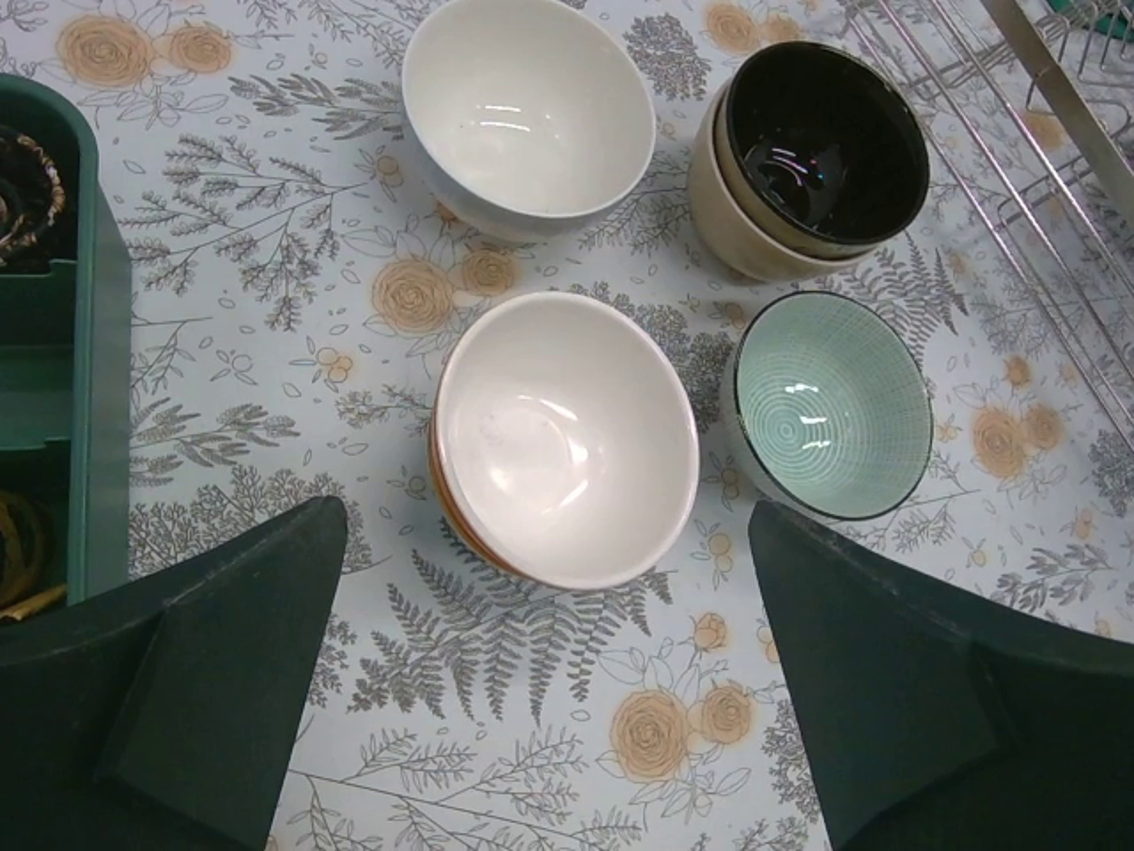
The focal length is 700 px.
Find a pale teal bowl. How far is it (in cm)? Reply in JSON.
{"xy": [830, 403], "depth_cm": 36.8}
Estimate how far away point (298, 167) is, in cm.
33.6
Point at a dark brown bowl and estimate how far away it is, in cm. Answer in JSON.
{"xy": [826, 142], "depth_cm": 37.2}
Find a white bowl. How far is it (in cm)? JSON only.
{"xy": [564, 438], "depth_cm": 31.8}
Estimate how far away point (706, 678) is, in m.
0.337
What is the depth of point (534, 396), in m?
0.313
